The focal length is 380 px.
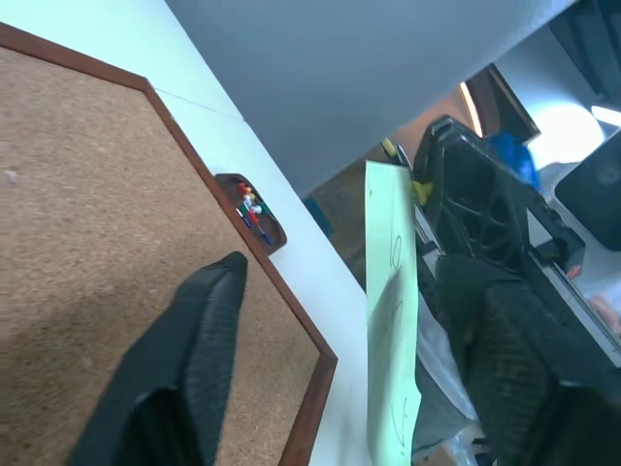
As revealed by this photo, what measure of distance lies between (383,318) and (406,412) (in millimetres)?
36

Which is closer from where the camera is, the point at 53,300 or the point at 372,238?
the point at 372,238

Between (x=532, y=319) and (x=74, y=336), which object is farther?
(x=74, y=336)

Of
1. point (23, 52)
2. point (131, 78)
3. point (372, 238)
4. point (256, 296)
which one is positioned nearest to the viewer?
point (372, 238)

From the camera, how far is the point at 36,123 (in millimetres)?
186

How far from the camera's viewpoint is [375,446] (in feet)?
0.399

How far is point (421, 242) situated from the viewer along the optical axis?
13.5cm

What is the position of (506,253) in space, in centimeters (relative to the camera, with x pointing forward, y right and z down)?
(11.6, 5.9, 0.5)

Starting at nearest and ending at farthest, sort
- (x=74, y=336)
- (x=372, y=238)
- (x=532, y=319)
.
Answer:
(x=532, y=319)
(x=372, y=238)
(x=74, y=336)

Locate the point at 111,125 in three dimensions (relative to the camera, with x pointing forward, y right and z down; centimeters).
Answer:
(24.3, -12.9, -7.1)

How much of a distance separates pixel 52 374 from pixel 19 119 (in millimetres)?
125

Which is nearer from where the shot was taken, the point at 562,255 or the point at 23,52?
the point at 562,255

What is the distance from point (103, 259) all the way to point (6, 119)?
0.078m

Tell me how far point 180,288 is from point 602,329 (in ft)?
0.415

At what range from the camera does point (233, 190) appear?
1.197 feet

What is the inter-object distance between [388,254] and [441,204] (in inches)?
0.86

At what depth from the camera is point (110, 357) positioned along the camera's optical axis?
0.147 metres

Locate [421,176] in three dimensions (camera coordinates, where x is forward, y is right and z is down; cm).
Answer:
(11.6, 3.3, -1.8)

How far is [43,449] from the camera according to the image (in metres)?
0.112

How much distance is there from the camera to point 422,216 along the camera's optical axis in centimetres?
13.0

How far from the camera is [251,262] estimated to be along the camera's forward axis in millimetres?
307

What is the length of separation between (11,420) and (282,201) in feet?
1.394

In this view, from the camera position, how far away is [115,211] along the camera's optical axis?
0.655 feet
